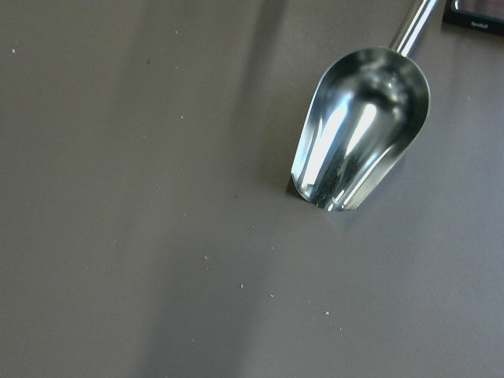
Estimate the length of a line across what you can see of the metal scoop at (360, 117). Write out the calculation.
Actual size ≈ 17.7 cm
Opposite edges: (304, 197), (420, 32)
Size in pixels = √((420 - 304)² + (197 - 32)²) = 202 px
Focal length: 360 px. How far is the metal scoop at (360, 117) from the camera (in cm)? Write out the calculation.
Depth = focal length × actual size / size in pixels = 360 × 17.7 / 202 = 31.5 cm
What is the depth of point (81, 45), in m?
0.386
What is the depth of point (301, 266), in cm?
33.8
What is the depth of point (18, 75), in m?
0.385
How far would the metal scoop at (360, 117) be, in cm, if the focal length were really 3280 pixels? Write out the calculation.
Depth = focal length × actual size / size in pixels = 3280 × 17.7 / 202 = 287.4 cm
